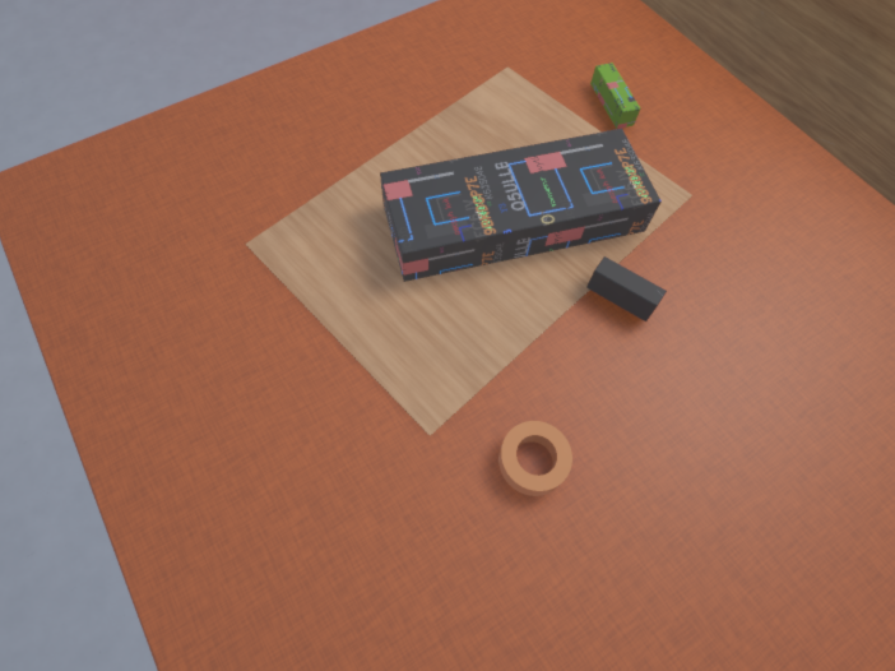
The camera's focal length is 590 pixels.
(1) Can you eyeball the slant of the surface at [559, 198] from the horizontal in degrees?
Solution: 0
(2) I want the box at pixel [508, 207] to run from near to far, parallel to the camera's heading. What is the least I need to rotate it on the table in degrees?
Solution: 72
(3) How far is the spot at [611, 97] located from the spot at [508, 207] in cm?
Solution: 21.8
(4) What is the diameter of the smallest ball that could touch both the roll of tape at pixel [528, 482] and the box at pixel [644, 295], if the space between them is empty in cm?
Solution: 14.0
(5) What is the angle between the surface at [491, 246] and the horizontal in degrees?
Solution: 90
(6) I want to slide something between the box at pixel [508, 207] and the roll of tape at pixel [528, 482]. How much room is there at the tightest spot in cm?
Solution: 16.1
